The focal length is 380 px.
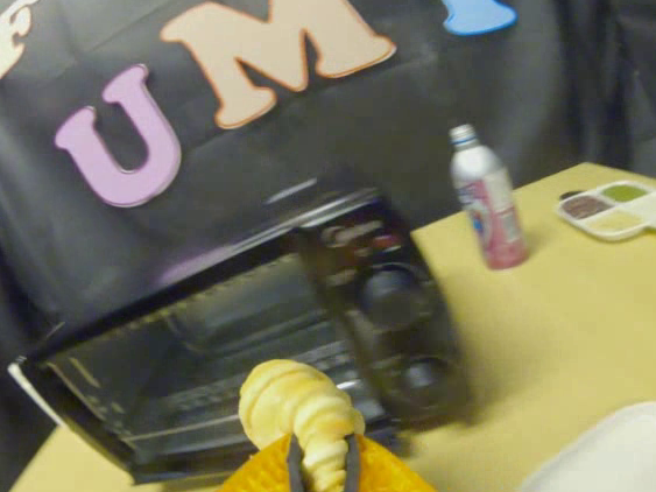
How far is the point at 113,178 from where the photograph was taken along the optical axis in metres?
0.744

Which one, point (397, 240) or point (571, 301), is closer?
point (397, 240)

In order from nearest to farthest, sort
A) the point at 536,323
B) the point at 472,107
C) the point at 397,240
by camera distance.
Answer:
the point at 397,240
the point at 536,323
the point at 472,107

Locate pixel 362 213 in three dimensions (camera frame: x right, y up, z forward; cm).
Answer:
(1.8, 1.9, 19.3)

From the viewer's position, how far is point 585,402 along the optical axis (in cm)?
22.1

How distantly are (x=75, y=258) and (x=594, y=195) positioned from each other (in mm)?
1121

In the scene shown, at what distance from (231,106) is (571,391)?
2.388 ft

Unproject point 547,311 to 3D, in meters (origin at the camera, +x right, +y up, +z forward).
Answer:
(0.230, -0.072, 0.348)

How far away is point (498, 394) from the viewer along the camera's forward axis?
0.906ft

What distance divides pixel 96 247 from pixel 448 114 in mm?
848

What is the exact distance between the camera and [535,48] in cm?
59.9

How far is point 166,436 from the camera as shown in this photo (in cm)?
29.8

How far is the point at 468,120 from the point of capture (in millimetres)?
674

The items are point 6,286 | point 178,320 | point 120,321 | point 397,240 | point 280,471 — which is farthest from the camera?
point 6,286

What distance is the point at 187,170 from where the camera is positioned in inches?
28.77

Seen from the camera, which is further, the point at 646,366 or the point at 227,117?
the point at 227,117

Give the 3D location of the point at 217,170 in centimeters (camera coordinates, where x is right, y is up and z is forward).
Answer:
(-21.8, 17.6, 72.8)

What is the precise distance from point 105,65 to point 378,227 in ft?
2.691

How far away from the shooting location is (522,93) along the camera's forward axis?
0.645 metres

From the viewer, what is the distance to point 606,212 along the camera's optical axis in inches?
17.48

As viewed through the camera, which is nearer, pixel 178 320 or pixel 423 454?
pixel 423 454

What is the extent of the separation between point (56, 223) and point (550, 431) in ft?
3.444

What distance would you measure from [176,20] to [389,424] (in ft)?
2.788
